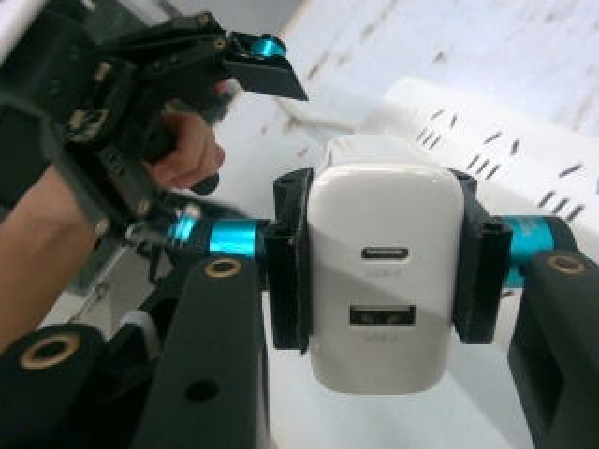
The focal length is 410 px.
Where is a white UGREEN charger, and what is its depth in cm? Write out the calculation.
Location: (384, 216)
Opposite edges: (311, 264), (455, 264)
Size in the image = 455 - 311 = 144 px
Physical size ≈ 3.2 cm
Depth = focal length · physical size / size in the image = 410 · 3.2 / 144 = 9.1 cm
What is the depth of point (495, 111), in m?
0.196
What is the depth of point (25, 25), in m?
0.172
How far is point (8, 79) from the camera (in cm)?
17.5
